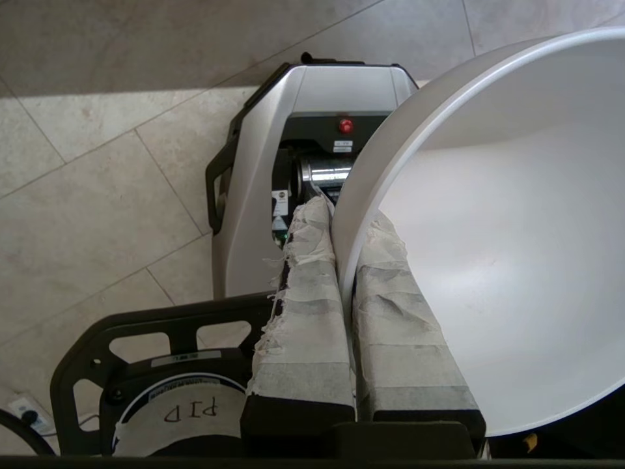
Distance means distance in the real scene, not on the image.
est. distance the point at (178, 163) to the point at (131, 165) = 4 in
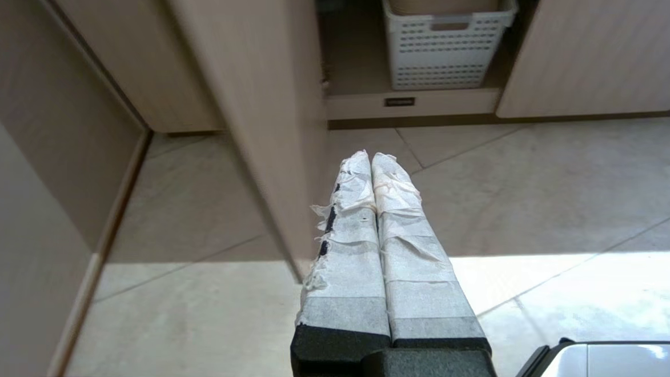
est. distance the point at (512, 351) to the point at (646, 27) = 25 in
